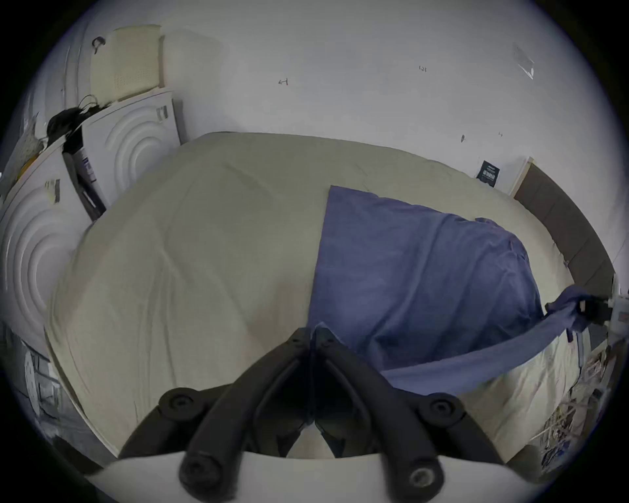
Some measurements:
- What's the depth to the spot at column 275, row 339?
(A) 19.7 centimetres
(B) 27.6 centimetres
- (A) 19.7 centimetres
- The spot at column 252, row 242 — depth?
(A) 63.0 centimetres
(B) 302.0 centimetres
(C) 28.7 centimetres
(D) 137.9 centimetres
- (C) 28.7 centimetres
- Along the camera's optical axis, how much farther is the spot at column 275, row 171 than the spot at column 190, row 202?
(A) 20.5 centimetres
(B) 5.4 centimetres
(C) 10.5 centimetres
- (C) 10.5 centimetres
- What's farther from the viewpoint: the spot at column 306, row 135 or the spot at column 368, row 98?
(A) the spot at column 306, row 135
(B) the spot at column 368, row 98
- (A) the spot at column 306, row 135
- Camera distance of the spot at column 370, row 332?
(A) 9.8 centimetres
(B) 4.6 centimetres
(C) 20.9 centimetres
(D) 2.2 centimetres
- (C) 20.9 centimetres
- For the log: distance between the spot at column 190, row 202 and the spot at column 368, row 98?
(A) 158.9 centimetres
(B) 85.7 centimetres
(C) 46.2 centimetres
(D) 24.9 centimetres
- (B) 85.7 centimetres
